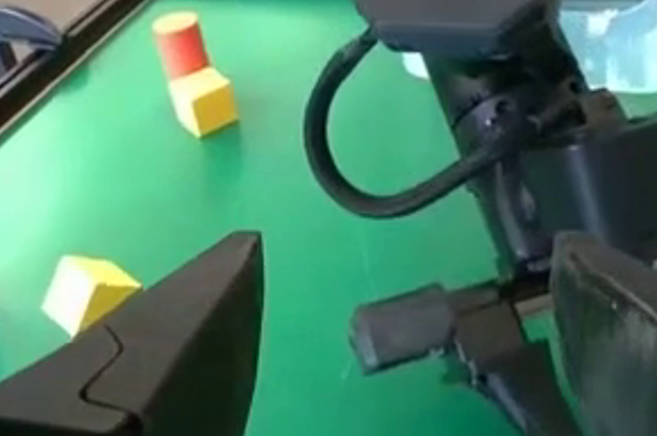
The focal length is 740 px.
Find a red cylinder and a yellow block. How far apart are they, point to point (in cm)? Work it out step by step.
Red cylinder: pixel (173, 28), depth: about 47.1 cm
Yellow block: pixel (203, 101), depth: about 46.3 cm
Gap in the image plane: about 5.1 cm
Depth gap = 47.1 - 46.3 = 0.8 cm
Total distance = sqrt(gap in the image plane^2 + depth gap^2) = sqrt(5.1^2 + 0.8^2) = 5.2 cm
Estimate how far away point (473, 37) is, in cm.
20.5
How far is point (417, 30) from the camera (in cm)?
20.8
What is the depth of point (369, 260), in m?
0.367
